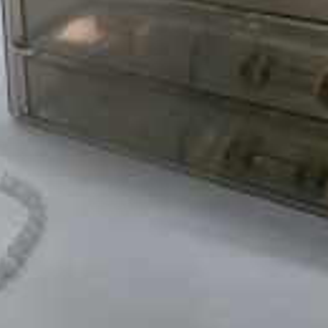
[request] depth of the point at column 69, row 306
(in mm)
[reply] 169 millimeters.
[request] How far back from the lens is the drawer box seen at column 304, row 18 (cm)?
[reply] 17.1 centimeters.
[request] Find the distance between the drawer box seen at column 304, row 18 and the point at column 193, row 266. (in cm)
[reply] 8.5 centimeters.
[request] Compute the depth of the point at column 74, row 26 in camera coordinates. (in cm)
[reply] 20.3 centimeters.
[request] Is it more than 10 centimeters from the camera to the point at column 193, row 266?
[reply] Yes.
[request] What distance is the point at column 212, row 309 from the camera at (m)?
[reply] 0.174 meters.
